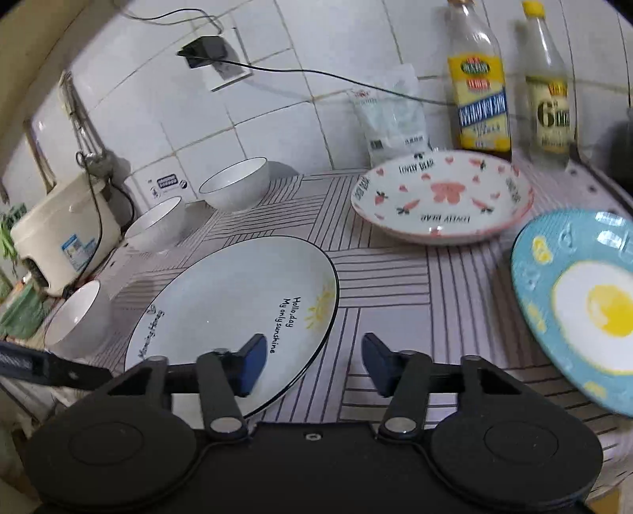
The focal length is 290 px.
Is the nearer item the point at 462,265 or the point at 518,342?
the point at 518,342

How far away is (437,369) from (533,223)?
184mm

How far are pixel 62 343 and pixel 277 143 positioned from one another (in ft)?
1.449

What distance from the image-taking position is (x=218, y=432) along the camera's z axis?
0.176 feet

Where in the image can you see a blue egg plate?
[585,300]

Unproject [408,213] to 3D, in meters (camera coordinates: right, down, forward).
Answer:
(0.100, -0.061, 0.298)

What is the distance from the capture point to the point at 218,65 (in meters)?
0.387

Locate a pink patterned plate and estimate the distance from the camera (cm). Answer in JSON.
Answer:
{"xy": [439, 197], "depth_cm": 30.5}

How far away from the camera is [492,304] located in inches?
7.25

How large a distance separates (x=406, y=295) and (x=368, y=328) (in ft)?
0.134

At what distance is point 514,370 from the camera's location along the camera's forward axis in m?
0.141

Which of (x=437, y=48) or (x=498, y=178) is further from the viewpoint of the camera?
(x=437, y=48)

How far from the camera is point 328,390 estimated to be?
7.00 inches

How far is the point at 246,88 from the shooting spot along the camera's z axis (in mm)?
418

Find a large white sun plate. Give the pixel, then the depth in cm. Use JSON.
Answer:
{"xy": [237, 300], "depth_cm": 26.7}

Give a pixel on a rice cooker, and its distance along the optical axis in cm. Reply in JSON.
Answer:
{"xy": [59, 237], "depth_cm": 44.2}

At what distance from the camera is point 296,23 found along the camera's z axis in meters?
0.329

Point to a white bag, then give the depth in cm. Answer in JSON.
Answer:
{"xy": [391, 118], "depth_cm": 35.9}

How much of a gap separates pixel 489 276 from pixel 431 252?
0.060m

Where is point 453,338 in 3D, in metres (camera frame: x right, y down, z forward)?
(0.092, 0.043, 0.177)

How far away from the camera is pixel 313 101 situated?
0.415m

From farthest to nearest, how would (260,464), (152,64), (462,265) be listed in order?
(152,64)
(462,265)
(260,464)
